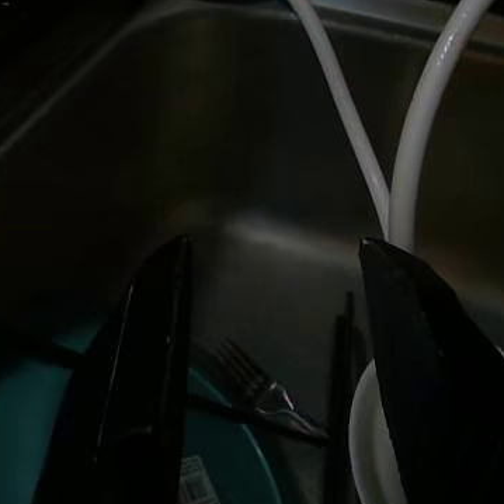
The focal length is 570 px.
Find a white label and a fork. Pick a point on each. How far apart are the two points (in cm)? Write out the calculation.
White label: pixel (193, 485), depth: about 26.1 cm
Fork: pixel (261, 390), depth: about 38.5 cm
Offset in the image plane: about 3.9 cm
Depth offset = 38.5 - 26.1 = 12.4 cm
Distance = sqrt(offset in the image plane^2 + depth offset^2) = sqrt(3.9^2 + 12.4^2) = 13.0 cm
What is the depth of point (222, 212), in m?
0.444
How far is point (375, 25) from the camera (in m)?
0.350
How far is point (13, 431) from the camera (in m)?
0.216
